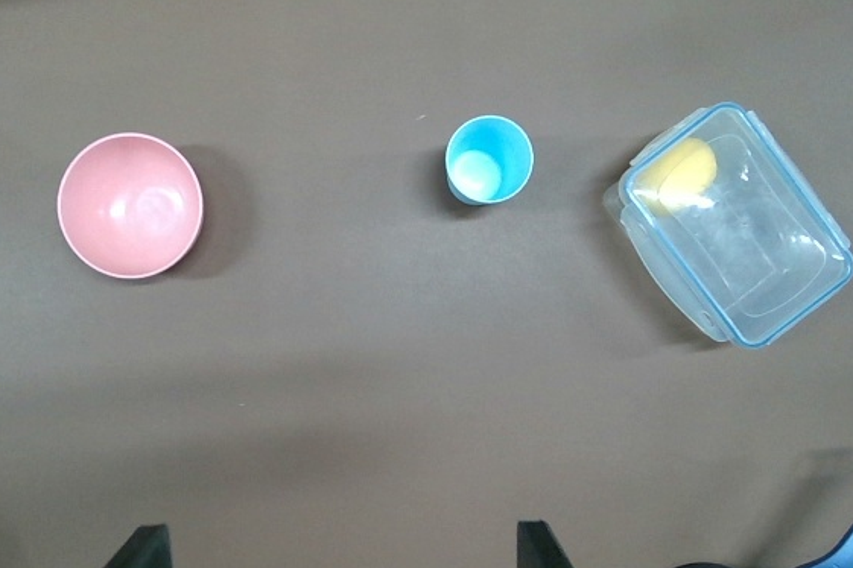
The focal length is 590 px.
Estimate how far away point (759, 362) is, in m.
0.604
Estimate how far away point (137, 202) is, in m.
0.590
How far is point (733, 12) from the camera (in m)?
0.591
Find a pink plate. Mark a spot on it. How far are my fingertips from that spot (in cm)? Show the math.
Where the fingertips would meet: pixel (346, 530), depth: about 16.4 cm
Pink plate: pixel (130, 196), depth: about 58.7 cm
Forward = object depth - fingertip depth = 58.7 - 16.4 = 42.3 cm
Right of the fingertips: about -24.5 cm
Down from the fingertips: about -18.0 cm
Straight-line distance = sqrt(forward^2 + right^2 + down^2) = sqrt(42.3^2 + (-24.5)^2 + (-18.0)^2) = 52.1 cm
